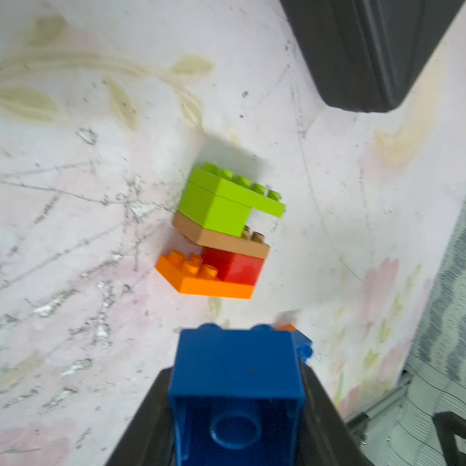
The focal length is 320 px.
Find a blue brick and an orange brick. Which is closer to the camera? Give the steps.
Blue brick: at (236, 394), depth ≈ 7.4 cm
Orange brick: at (191, 276), depth ≈ 19.0 cm
Depths: 7.4 < 19.0
Answer: blue brick
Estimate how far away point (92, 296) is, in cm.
18.8
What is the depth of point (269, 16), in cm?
21.1
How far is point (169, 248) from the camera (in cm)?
21.2
